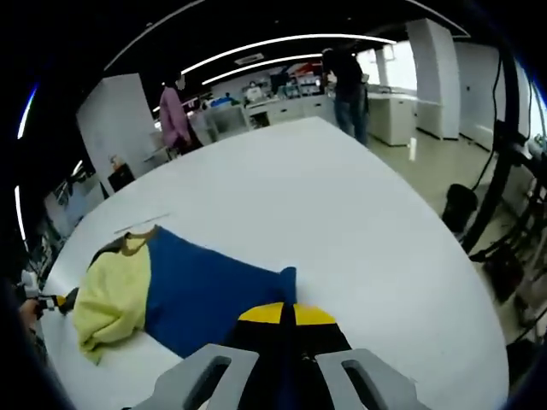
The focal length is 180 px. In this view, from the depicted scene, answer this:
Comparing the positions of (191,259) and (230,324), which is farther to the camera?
(191,259)

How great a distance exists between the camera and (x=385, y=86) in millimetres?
2602

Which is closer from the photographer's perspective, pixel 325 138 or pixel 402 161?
pixel 325 138

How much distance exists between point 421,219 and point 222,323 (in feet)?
0.824

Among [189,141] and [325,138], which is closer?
[325,138]

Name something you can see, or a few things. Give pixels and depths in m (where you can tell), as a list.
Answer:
- garment (205, 289): 0.175 m
- bunched yellow-green panel (107, 295)

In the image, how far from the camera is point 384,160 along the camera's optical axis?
1.871 m

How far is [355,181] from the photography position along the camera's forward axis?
0.274 metres

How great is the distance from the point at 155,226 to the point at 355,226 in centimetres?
35.3

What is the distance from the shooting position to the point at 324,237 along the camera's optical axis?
201 mm

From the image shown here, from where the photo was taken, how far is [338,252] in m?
0.181

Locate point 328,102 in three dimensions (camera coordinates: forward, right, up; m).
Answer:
(1.751, 0.523, 1.386)

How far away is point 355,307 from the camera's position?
0.433ft

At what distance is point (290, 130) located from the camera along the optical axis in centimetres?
63.5

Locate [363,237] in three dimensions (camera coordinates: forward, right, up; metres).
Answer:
(0.187, 0.088, -0.018)

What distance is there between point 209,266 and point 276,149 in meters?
0.385

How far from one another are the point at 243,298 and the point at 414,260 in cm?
17.4

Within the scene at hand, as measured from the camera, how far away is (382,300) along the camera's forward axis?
12.9 cm
